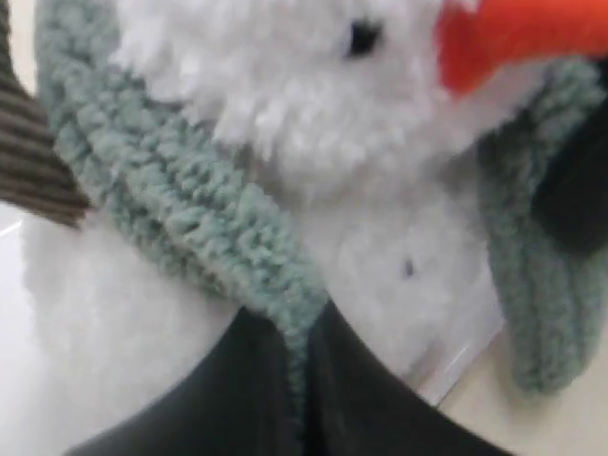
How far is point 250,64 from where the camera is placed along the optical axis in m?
0.10

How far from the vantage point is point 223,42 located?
0.307 ft

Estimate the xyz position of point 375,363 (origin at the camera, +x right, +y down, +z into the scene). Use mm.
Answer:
(11, 21, 87)

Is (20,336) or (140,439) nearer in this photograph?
(140,439)

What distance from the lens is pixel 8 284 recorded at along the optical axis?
224 millimetres

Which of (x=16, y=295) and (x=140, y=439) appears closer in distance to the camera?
(x=140, y=439)

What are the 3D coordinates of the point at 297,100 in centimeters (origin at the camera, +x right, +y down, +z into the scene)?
(-0.1, -2.4, 10.0)

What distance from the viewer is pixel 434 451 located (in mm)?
61

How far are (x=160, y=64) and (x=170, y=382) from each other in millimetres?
71

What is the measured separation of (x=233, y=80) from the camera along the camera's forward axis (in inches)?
3.83

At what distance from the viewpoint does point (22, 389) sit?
7.83 inches

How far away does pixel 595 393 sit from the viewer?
0.686ft

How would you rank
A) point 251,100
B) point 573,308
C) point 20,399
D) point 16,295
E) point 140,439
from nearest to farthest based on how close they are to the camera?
1. point 140,439
2. point 251,100
3. point 573,308
4. point 20,399
5. point 16,295

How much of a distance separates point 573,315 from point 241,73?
0.12m

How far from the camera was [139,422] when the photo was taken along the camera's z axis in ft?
0.21

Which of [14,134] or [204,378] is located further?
[14,134]

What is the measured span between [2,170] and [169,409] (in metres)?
0.07

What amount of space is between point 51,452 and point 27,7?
11.81 inches

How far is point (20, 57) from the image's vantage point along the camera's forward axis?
1.074 ft

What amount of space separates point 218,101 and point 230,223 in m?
0.02

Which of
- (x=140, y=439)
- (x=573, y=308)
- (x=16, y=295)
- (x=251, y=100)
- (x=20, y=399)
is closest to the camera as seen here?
(x=140, y=439)

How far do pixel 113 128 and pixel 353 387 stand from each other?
62 millimetres

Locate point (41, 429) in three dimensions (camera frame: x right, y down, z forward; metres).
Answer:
(-0.090, 0.069, 0.191)
